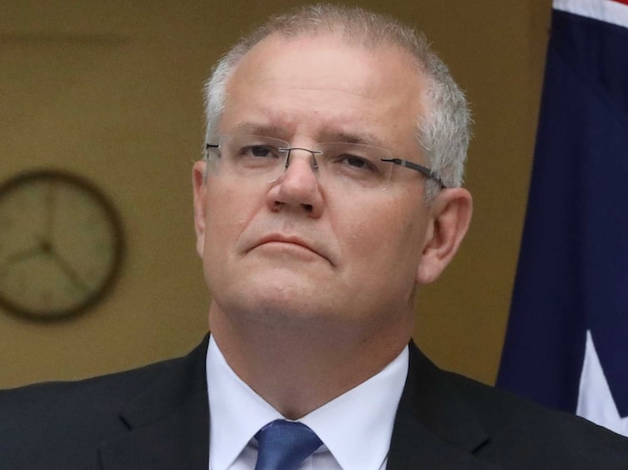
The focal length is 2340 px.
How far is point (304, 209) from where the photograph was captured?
145 inches

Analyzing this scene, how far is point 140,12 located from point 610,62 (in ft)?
14.3

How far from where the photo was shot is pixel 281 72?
3909 millimetres

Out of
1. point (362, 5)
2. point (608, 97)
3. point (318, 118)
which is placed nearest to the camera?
point (318, 118)

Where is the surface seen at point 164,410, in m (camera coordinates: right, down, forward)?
(-0.25, 0.30, 3.98)

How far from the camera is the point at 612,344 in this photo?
18.3 ft

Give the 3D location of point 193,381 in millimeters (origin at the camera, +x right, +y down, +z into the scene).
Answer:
(-209, 254, 4069)

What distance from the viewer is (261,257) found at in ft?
12.0

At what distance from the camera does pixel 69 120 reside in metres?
9.81

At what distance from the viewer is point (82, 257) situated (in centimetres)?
998

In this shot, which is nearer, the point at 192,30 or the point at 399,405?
the point at 399,405

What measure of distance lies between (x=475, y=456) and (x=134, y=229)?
604 cm

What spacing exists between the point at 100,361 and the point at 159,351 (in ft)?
0.82

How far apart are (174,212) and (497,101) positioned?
1.49 meters

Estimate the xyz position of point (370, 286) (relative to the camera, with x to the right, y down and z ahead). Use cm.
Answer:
(9, 8, 380)

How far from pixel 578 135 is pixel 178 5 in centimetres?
428

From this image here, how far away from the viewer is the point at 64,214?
997 centimetres

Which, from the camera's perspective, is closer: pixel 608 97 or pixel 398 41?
pixel 398 41

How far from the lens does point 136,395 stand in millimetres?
4058

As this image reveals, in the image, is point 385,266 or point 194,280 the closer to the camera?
point 385,266

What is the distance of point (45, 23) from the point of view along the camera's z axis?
9.71m

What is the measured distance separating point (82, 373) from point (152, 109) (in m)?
1.14

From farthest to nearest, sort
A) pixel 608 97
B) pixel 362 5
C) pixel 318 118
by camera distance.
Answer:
pixel 362 5
pixel 608 97
pixel 318 118
